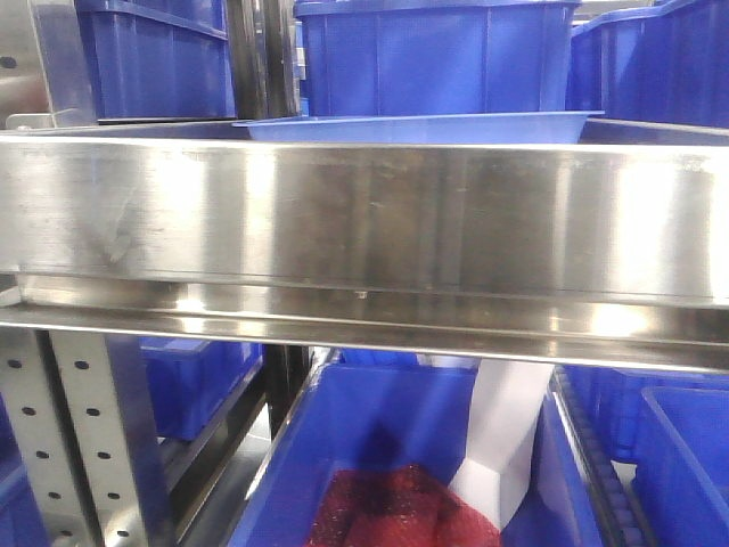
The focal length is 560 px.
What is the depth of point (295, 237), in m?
0.267
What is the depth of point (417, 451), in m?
0.904
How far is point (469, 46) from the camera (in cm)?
70.7
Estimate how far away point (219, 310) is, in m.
0.314
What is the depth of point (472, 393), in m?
0.855
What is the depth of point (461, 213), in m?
0.250
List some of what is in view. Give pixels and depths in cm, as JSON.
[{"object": "blue bin", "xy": [668, 425], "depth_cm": 76.1}]
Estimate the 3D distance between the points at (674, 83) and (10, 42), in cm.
73.6
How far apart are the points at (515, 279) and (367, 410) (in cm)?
68.6
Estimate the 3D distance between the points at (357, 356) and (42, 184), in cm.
70.0
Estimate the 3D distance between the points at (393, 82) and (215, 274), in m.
0.531
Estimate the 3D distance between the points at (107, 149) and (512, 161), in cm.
18.9
